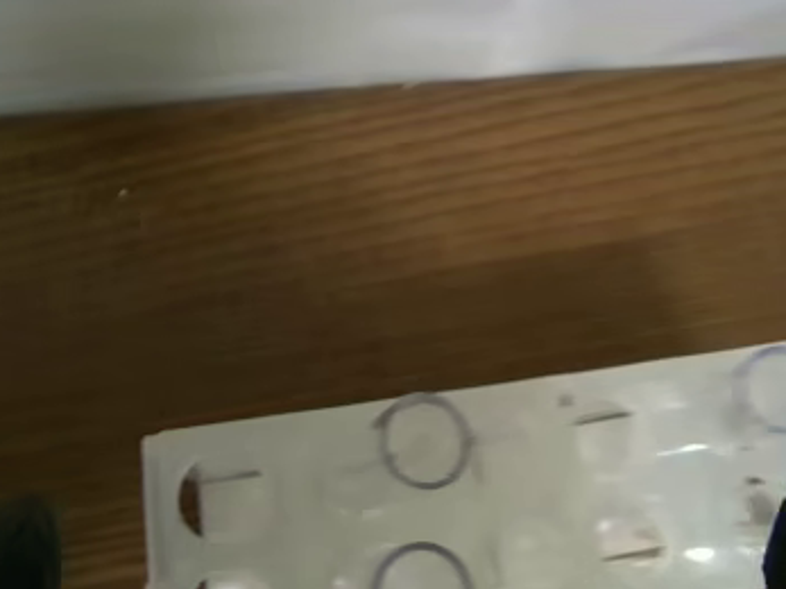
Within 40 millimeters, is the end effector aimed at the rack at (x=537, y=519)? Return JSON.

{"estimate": false}

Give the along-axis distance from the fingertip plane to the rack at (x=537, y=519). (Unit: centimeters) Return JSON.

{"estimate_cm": 5.5}

